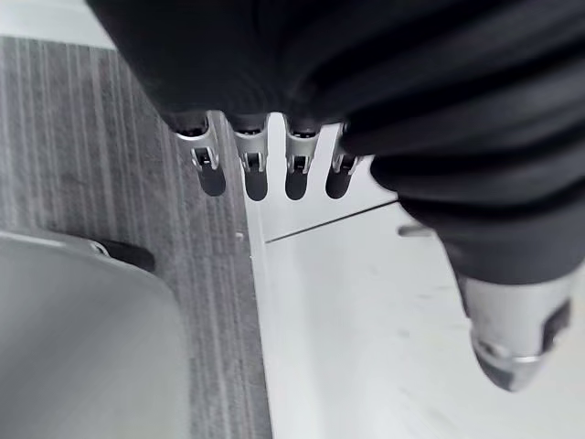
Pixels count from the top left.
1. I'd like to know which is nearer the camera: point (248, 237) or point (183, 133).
Point (183, 133).
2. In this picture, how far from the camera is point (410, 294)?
About 7.5 inches.
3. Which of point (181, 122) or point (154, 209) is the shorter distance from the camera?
Point (181, 122).
